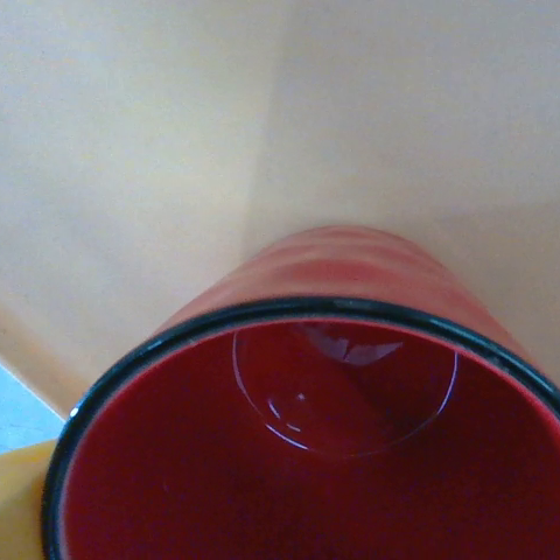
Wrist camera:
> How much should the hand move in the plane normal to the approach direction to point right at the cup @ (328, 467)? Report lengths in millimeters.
left 3 mm, then down 27 mm
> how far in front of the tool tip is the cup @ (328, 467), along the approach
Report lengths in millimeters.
21 mm
